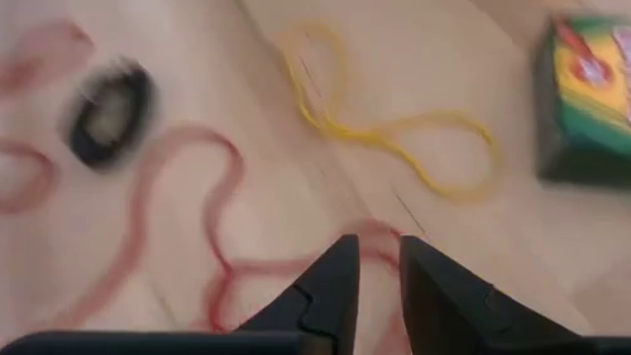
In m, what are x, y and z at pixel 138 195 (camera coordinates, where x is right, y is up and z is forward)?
(-0.077, -0.008, 0.186)

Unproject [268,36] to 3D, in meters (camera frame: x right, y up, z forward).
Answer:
(-0.025, 0.078, 0.229)

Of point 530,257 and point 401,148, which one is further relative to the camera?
point 401,148

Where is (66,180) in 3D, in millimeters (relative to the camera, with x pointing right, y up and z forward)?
(-114, -1, 196)

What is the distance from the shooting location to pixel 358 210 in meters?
0.167

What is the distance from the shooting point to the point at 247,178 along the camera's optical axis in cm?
18.3

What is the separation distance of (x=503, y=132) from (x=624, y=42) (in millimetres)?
59

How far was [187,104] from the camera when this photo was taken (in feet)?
0.689

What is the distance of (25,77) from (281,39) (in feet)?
0.466

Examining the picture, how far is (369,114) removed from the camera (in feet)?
0.630

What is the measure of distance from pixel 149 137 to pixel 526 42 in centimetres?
19.4

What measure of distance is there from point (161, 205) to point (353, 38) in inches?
5.06

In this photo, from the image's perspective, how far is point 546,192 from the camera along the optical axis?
16.0 centimetres

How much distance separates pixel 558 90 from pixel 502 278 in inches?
2.97

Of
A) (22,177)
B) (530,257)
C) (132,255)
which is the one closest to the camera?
(530,257)

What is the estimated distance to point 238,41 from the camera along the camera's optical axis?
23.0 cm

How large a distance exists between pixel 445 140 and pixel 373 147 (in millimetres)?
32

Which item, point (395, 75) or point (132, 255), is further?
point (395, 75)

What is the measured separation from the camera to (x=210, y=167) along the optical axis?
18.8 cm

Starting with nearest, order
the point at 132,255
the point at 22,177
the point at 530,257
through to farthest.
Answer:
the point at 530,257, the point at 132,255, the point at 22,177

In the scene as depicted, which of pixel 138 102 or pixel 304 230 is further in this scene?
pixel 138 102

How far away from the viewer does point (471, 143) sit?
176 mm

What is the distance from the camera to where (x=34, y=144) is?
209mm
